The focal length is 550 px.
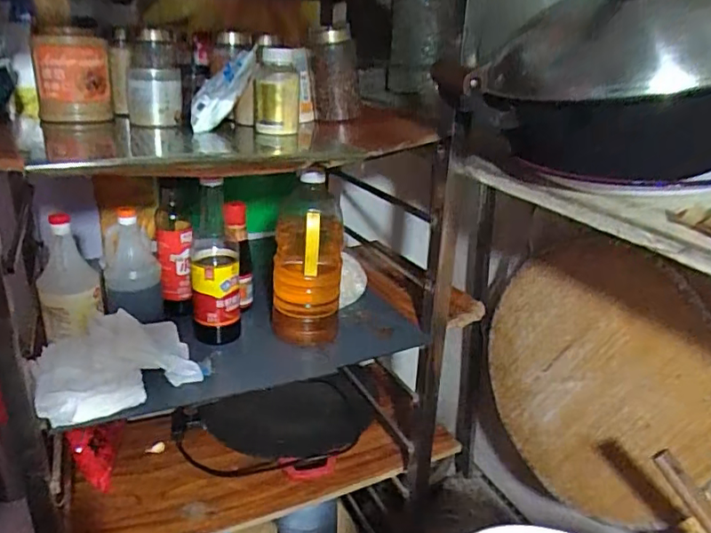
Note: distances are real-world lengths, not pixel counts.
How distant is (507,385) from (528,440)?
0.337 ft

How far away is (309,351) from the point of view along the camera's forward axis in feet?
2.883

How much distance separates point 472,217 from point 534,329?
25.1 cm

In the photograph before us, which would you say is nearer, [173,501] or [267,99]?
[267,99]

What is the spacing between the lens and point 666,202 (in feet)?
1.993

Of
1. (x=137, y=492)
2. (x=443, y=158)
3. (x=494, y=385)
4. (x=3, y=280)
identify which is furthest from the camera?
(x=494, y=385)

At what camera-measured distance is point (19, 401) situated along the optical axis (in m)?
0.694

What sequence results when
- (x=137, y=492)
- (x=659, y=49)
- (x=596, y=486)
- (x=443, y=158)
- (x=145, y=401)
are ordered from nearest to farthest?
(x=659, y=49) → (x=145, y=401) → (x=443, y=158) → (x=596, y=486) → (x=137, y=492)

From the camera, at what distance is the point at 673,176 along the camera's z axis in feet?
1.952

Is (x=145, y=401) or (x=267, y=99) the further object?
(x=267, y=99)

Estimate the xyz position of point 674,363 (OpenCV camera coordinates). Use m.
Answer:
(0.429, 0.132, 0.788)

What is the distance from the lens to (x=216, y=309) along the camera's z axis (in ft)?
2.771

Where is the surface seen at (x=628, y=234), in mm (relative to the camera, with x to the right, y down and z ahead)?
(284, -34, 604)

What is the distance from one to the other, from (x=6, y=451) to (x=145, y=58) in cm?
78.5

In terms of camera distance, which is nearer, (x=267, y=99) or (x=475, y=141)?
(x=475, y=141)

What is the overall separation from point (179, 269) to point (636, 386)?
731mm

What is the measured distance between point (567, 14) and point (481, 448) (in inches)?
42.45

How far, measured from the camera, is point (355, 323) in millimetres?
968

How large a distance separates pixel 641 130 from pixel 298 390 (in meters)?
0.848

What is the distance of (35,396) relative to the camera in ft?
2.199

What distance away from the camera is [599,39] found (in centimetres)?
58.8

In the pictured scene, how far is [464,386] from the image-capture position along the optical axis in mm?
1359

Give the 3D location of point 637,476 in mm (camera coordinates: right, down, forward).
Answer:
(408, 306, 841)
